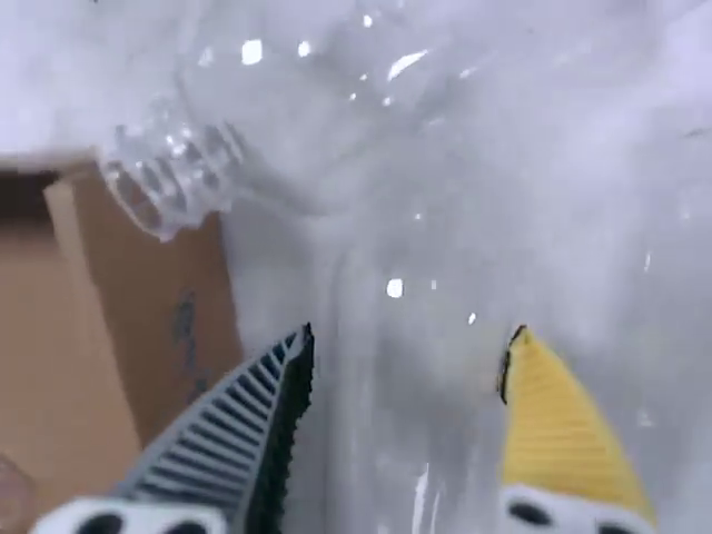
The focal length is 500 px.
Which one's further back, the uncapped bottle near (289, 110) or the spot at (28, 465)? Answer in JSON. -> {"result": "spot at (28, 465)"}
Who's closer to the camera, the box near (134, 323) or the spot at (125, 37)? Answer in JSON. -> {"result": "box near (134, 323)"}
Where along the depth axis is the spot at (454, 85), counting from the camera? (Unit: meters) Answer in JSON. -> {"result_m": 0.126}
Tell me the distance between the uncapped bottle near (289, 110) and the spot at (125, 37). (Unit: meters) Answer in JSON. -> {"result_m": 0.052}
